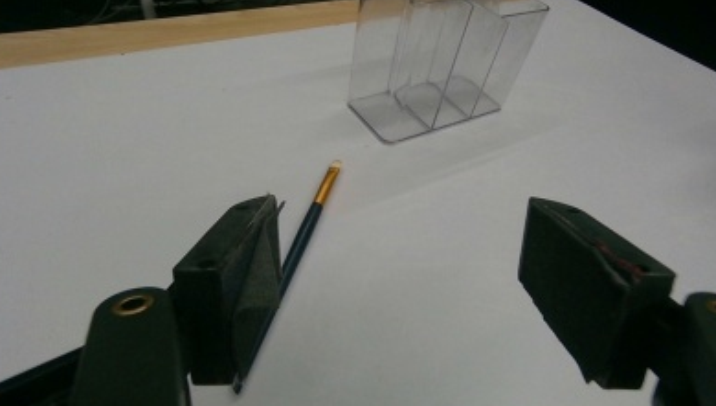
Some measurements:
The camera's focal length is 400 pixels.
The depth at the point at (465, 346) is 19cm.
Between the point at (78, 112) and the point at (571, 338), the distance is 31cm.
Checking the point at (186, 96) against the point at (125, 281), the one with less depth is the point at (125, 281).
The Euclidean distance from the point at (0, 256) to the point at (465, 346) measures 23cm.
The point at (340, 70) appears at a camera distance of 35cm.
The point at (571, 338) has a depth from the camera of 8cm.
The range from the camera to the point at (78, 112) is 27cm.
